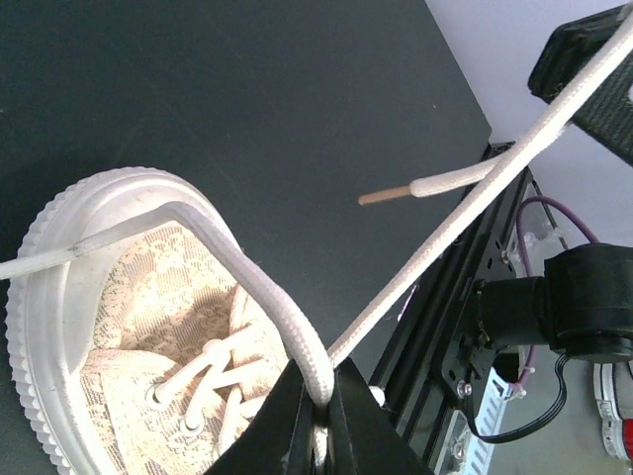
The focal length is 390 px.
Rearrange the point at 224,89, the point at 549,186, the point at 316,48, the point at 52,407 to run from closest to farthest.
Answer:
the point at 52,407 → the point at 224,89 → the point at 316,48 → the point at 549,186

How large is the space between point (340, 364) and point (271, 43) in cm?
26.6

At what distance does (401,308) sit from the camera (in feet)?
1.06

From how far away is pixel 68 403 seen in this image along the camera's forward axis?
12.6 centimetres

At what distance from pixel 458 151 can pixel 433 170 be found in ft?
0.23

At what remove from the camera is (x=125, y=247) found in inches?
5.57

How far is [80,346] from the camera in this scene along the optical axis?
129 mm

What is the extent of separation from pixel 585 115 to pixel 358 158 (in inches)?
9.41

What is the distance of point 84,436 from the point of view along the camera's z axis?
0.422 feet

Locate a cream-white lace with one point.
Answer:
(282,317)

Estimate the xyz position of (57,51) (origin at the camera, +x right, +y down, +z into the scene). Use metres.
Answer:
(-0.126, -0.091, 0.186)

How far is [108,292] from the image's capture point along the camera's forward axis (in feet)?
0.45

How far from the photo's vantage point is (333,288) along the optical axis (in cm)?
27.6

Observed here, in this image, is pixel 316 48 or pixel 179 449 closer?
pixel 179 449

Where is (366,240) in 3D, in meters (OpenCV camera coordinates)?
(0.039, 0.000, 0.309)

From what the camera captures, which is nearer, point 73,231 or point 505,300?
point 73,231

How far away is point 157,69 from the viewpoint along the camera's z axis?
0.22 metres

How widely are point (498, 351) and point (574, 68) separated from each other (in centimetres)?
34.7
